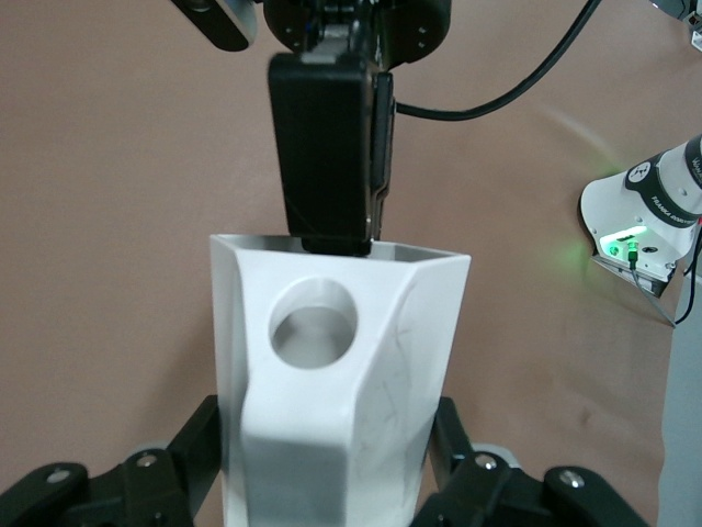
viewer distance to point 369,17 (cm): 15.7
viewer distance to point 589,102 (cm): 85.9
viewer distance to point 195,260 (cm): 54.3
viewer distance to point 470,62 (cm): 78.0
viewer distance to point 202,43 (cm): 62.9
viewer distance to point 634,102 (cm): 90.4
